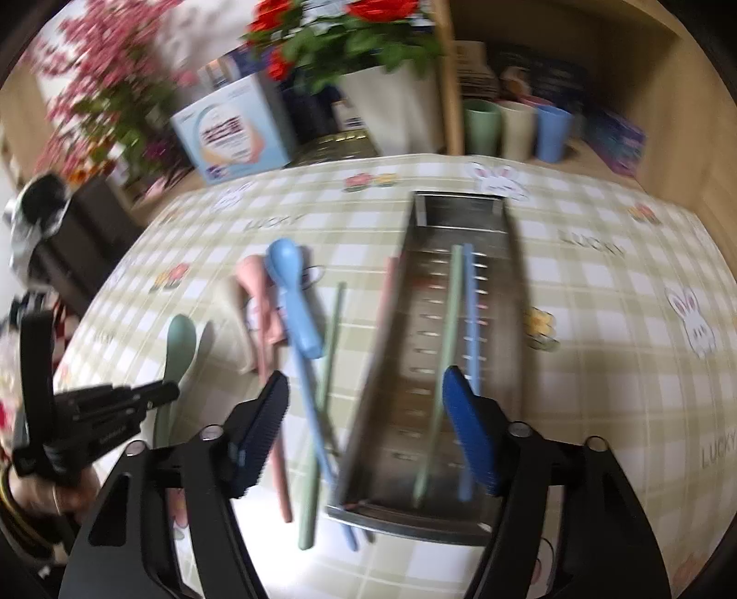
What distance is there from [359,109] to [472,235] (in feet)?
0.967

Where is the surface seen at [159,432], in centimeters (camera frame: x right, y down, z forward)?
(-18.8, 11.6, 19.3)

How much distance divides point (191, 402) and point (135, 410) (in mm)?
68

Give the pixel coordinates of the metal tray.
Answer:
(511, 295)

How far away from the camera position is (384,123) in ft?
1.269

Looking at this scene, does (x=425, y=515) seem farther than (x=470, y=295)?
No

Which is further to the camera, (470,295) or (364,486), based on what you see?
(470,295)

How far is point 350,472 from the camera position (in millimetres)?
133

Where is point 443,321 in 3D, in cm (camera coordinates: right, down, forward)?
(6.4, 1.2, 22.2)

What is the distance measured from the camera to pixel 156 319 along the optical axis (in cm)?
30.3

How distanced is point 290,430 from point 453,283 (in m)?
0.179

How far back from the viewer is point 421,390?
191 millimetres

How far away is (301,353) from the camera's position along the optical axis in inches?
8.80

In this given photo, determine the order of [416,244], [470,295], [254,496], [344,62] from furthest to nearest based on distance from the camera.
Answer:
1. [344,62]
2. [416,244]
3. [470,295]
4. [254,496]

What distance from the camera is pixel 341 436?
7.18 inches

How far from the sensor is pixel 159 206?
707 mm

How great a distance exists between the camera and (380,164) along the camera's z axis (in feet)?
1.345

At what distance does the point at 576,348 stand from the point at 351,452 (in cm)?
18.6
